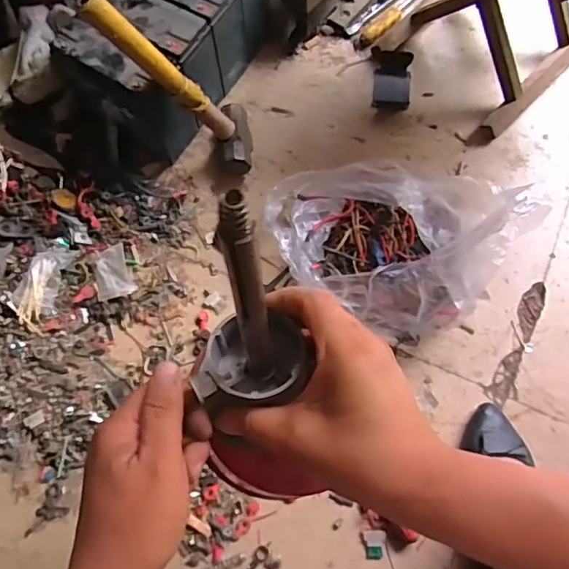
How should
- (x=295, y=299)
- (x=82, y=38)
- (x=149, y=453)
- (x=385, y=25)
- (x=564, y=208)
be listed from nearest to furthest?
1. (x=149, y=453)
2. (x=295, y=299)
3. (x=82, y=38)
4. (x=564, y=208)
5. (x=385, y=25)

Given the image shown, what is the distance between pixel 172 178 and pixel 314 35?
36.5 cm

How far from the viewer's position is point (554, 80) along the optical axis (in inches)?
35.54

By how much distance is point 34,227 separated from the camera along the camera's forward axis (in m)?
0.81

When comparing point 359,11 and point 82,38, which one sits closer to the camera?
point 82,38

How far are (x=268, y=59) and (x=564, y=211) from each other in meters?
0.55

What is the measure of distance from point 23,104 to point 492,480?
86.8cm

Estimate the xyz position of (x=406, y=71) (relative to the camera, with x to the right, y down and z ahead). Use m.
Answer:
(0.206, -0.360, 0.914)

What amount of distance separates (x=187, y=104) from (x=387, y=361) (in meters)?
0.57

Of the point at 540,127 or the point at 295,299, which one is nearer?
the point at 295,299

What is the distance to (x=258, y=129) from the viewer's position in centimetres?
89.5

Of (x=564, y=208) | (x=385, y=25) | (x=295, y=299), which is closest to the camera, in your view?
(x=295, y=299)

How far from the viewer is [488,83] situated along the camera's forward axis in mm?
927

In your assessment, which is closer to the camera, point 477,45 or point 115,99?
point 115,99

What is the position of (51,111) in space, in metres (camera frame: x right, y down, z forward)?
(-0.370, -0.275, 0.859)

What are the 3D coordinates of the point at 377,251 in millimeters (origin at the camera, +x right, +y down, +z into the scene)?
(131, -46, 764)

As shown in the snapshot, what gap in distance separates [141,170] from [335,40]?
41.2 centimetres

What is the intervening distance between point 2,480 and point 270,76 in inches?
29.20

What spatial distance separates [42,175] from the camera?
831mm

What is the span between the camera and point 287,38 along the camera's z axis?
3.057 ft

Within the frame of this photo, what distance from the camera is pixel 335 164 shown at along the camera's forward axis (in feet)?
2.89

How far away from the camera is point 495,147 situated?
867 millimetres

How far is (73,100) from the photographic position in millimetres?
841
